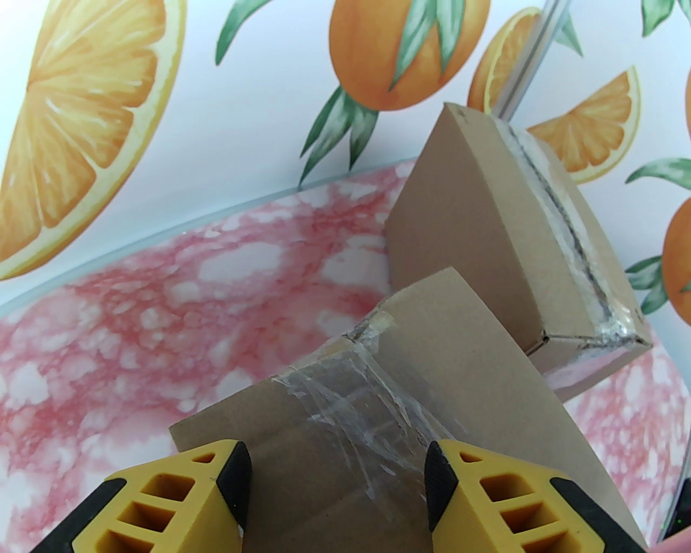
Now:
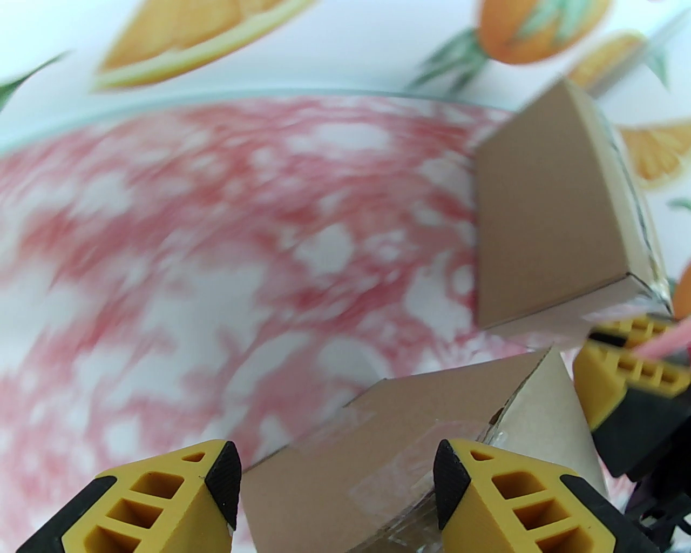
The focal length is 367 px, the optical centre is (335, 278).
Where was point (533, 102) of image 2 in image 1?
[422, 151]
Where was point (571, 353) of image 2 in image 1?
[554, 402]
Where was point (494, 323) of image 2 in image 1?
hidden
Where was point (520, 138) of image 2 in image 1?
[417, 200]
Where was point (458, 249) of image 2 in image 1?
hidden
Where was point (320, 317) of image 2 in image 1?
hidden
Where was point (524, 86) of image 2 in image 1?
[428, 123]
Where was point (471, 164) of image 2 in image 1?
[383, 241]
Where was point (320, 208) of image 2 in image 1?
[213, 359]
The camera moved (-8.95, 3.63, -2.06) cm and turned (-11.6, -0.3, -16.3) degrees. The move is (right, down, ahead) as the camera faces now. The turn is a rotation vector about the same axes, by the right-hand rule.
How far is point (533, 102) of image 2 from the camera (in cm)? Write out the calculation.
In image 1: (422, 151)
Lens distortion: too large to triangulate
Depth ≈ 30.7 cm
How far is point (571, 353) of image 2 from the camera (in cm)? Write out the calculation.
In image 1: (554, 402)
Lens distortion: too large to triangulate
Depth ≈ 37.0 cm
